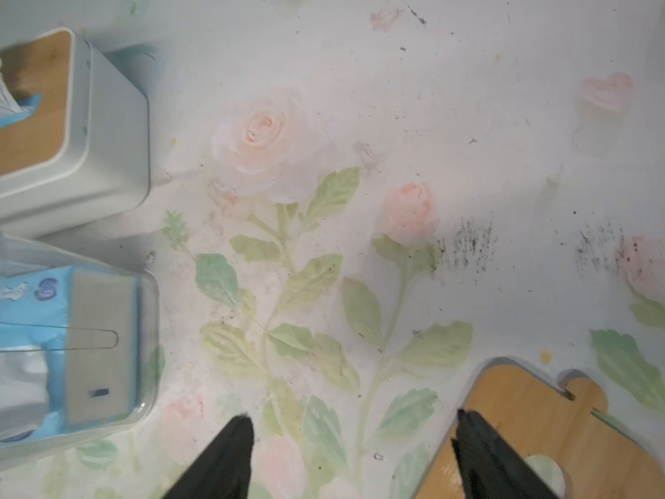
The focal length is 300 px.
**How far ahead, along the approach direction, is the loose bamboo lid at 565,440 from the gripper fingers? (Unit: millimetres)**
55 millimetres

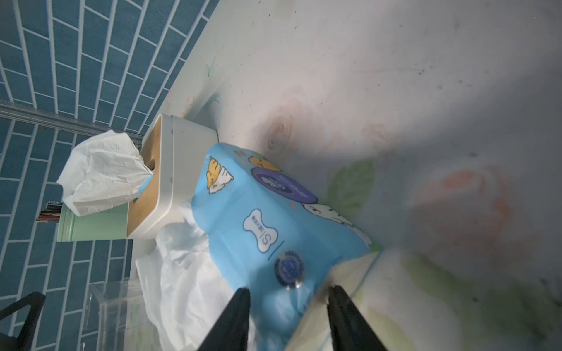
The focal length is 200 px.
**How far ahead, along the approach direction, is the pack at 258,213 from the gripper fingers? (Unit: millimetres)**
18 millimetres

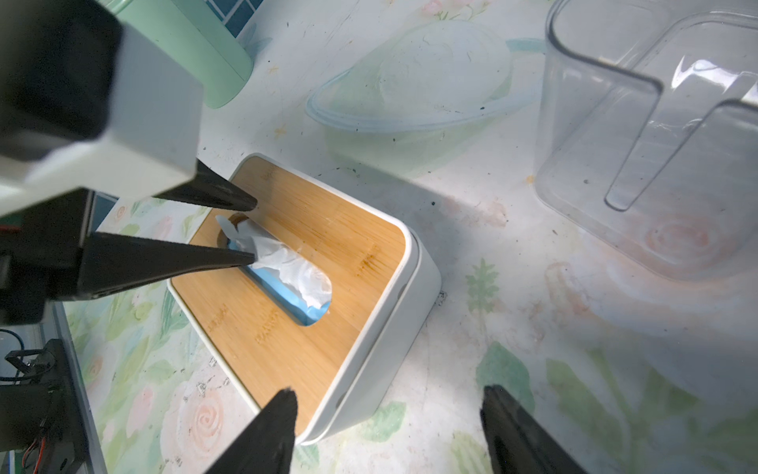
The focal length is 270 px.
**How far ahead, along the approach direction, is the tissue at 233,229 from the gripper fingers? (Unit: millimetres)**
104 millimetres

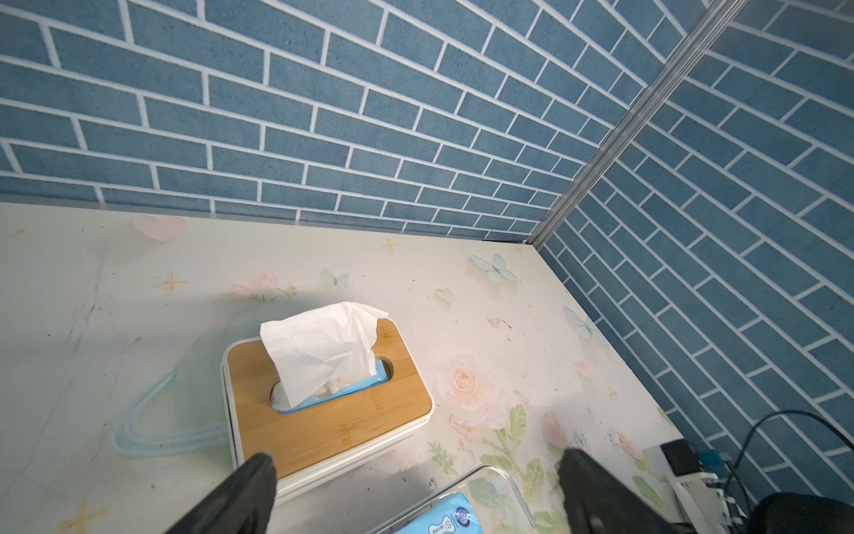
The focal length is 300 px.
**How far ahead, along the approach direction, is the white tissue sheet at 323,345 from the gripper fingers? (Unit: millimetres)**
119 millimetres

